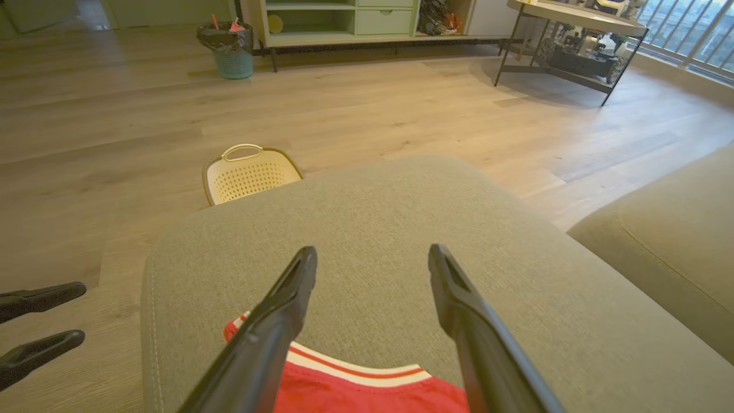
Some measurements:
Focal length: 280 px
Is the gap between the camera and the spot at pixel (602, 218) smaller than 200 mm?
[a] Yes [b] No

b

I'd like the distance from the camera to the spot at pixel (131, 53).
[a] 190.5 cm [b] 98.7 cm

a

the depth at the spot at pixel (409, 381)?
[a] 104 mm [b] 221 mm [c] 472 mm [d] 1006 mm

b

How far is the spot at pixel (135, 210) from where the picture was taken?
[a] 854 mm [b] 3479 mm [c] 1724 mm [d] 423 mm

a

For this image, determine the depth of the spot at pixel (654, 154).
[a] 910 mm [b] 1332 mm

b

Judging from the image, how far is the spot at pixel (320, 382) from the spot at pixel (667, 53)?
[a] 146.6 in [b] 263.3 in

a

